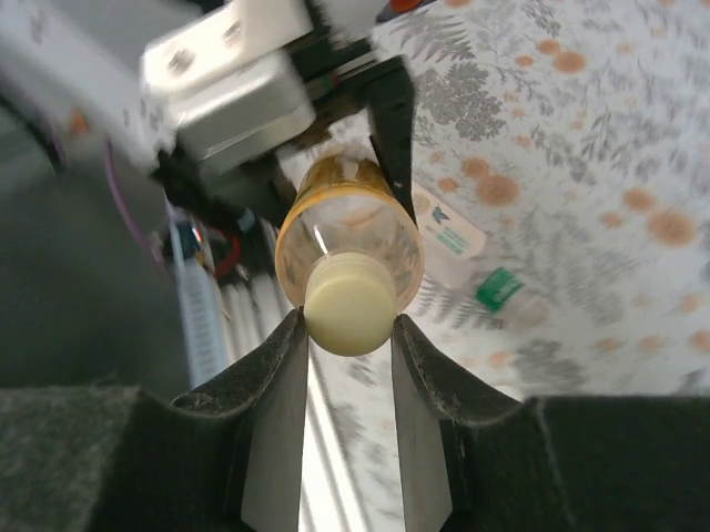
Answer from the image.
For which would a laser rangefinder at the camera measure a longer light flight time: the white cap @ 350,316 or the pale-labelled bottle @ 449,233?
the pale-labelled bottle
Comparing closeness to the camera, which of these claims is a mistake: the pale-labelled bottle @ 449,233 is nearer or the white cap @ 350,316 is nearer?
the pale-labelled bottle is nearer
